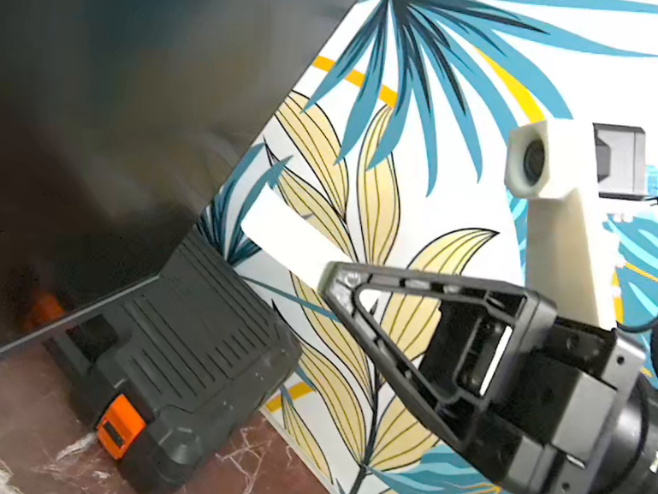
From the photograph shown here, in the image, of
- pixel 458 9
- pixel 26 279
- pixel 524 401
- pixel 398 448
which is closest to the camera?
pixel 524 401

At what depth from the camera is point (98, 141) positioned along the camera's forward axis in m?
0.257

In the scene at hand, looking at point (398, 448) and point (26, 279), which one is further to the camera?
point (398, 448)

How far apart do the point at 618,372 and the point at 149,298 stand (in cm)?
49.8

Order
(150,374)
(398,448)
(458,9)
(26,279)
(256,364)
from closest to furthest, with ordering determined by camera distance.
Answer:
1. (26,279)
2. (150,374)
3. (458,9)
4. (256,364)
5. (398,448)

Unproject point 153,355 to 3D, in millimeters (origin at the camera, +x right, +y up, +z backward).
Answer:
(-179, -102, -569)

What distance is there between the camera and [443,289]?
0.810 ft

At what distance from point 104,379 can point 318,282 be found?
363 millimetres

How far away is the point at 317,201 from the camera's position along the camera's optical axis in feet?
2.344

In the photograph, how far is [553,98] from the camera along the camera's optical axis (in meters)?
0.591

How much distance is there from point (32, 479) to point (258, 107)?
1.205ft

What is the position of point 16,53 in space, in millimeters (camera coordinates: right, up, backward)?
(-105, 61, -176)

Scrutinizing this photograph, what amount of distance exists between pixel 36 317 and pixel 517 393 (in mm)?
281

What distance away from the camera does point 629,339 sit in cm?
22.8

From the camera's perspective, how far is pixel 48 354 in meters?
0.580

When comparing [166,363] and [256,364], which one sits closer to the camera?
[166,363]

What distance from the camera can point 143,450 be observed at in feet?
1.710

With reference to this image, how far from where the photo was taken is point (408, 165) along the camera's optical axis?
2.169ft

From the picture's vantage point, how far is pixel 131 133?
0.897ft

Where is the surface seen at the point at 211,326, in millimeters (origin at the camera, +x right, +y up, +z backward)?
(-138, -84, -657)

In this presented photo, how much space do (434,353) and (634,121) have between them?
1.353 feet

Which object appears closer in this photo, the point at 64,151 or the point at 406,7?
the point at 64,151

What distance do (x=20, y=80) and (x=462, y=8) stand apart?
51.5 centimetres
